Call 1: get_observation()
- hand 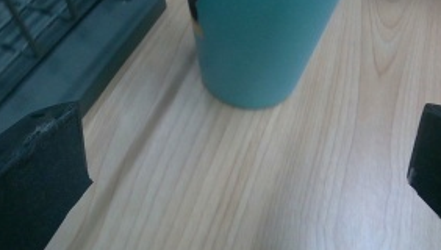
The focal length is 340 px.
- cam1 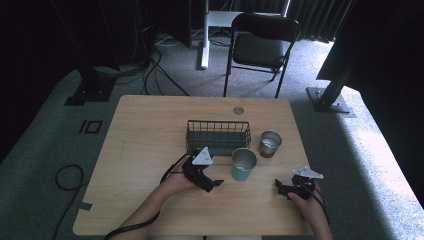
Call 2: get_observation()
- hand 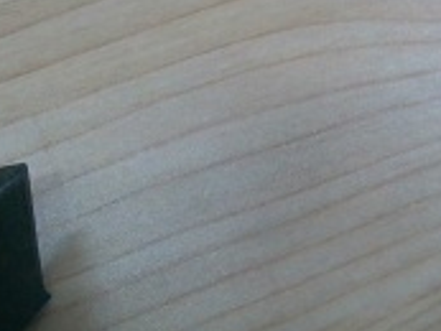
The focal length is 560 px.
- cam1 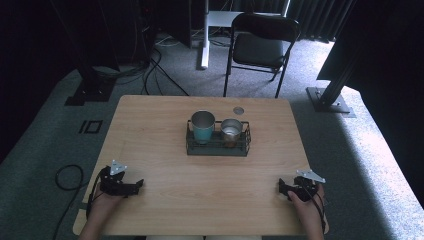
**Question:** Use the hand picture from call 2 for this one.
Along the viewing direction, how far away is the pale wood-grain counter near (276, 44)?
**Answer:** 4.8 in

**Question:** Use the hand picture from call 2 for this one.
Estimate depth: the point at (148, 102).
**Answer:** 4.6 in

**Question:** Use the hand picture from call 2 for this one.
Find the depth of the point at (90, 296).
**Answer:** 3.9 in

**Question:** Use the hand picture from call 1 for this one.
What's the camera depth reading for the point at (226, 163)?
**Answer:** 6.9 in

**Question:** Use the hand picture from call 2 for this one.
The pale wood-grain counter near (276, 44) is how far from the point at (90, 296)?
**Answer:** 2.5 in

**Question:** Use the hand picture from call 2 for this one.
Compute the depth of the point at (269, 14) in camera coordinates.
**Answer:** 4.9 in

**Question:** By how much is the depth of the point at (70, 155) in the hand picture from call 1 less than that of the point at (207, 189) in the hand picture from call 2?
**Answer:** 1.0 in

